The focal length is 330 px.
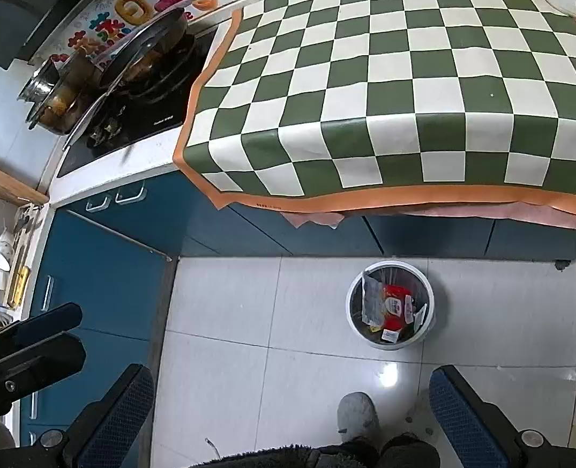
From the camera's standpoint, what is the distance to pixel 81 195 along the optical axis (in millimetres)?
878

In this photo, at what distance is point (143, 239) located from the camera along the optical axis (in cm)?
131.8

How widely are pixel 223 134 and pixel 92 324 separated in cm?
97.0

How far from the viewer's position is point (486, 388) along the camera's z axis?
0.84 m

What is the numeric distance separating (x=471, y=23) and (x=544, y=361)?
998mm

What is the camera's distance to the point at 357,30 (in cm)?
56.3

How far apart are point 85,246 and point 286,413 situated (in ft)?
3.26

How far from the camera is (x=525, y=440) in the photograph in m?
0.06

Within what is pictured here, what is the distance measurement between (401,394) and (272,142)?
89.3 cm

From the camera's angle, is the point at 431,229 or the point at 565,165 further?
the point at 431,229

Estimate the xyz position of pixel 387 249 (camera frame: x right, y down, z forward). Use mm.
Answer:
(314, 46, 1021)

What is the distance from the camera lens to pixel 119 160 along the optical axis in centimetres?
78.5

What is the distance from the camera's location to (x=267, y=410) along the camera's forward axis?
1136 mm

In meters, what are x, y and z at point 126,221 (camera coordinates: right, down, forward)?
(-0.576, -0.058, 1.086)

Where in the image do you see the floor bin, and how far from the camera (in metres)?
(425, 291), 0.846 metres

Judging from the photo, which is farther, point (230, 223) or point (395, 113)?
point (230, 223)

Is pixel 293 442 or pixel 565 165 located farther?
pixel 293 442

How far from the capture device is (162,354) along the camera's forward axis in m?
1.46
